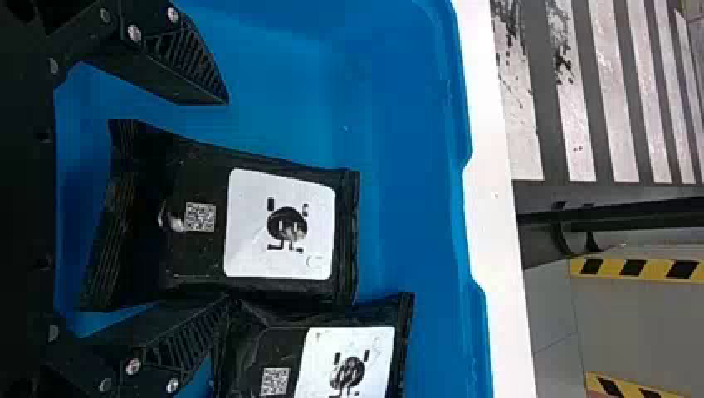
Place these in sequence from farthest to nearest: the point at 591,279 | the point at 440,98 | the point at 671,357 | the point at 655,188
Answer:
the point at 655,188, the point at 591,279, the point at 671,357, the point at 440,98

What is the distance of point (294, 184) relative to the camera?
0.616 ft

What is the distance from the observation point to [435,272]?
0.237 m

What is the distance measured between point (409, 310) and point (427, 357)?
3.2cm

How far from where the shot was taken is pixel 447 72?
24.1 cm

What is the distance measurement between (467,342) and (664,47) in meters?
5.185

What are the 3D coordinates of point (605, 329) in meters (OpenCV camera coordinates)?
(1.283, 0.682, 1.845)

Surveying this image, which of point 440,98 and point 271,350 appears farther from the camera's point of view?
point 440,98

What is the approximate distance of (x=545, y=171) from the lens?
2002 mm

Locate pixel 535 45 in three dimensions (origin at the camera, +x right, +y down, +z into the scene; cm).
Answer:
(106.2, -90.7, 212.9)

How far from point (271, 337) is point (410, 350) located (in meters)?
0.109

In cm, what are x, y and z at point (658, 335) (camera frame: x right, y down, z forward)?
(141.4, 65.0, 167.8)

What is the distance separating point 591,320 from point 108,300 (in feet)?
7.502

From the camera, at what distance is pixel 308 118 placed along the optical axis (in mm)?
257

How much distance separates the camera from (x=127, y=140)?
15.9cm

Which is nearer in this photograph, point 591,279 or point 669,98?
point 591,279

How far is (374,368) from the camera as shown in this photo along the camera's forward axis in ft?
0.714

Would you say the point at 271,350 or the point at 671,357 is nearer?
the point at 271,350

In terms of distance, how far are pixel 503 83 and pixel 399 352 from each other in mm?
1920

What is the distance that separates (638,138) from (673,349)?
6.780ft

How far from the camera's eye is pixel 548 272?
1849mm

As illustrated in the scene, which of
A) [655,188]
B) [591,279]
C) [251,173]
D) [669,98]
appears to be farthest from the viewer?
[669,98]

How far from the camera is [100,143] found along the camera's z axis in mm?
182
